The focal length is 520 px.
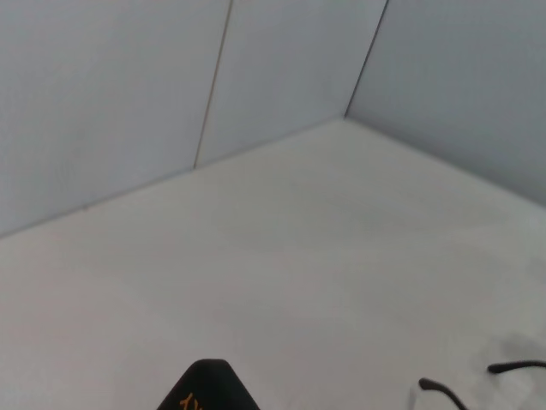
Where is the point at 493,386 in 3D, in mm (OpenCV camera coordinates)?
(190, 157, 457)

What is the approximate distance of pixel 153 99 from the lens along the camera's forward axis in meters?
0.513

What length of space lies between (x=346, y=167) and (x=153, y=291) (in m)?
0.388

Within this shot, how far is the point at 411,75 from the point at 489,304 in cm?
43.3

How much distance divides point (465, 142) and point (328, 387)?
563mm

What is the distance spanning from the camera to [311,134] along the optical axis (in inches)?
32.40

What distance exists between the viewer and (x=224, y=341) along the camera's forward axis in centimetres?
42.1

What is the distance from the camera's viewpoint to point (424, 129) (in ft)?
2.862

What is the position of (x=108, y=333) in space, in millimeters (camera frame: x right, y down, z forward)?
(-126, 98, 400)

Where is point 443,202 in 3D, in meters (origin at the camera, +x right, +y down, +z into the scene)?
(0.238, -0.003, 0.736)

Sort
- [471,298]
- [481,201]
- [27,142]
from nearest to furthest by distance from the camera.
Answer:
[27,142], [471,298], [481,201]

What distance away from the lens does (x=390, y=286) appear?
537 mm

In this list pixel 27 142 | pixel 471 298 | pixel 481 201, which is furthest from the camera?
pixel 481 201

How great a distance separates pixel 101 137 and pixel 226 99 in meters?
0.182

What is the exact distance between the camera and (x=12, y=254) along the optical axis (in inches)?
17.30

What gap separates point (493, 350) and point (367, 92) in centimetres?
51.9

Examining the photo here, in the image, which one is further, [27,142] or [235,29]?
[235,29]

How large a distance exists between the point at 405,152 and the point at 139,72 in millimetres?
518

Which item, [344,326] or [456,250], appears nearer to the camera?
[344,326]

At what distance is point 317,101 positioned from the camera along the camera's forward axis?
82.7 centimetres

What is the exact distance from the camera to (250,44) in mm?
595

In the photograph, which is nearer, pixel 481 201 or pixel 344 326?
pixel 344 326

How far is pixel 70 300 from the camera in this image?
418 mm
